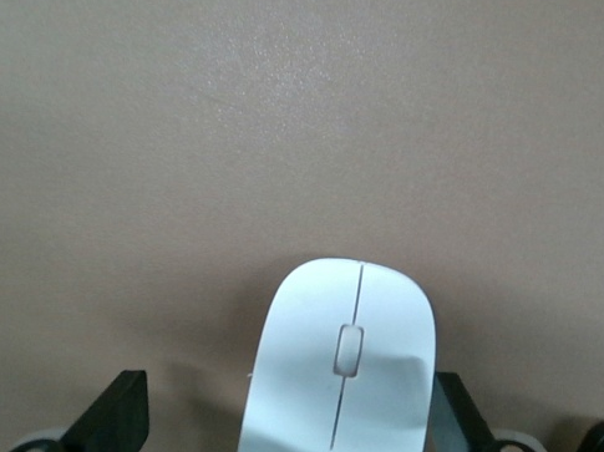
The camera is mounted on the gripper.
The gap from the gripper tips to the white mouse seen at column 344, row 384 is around 2 centimeters.
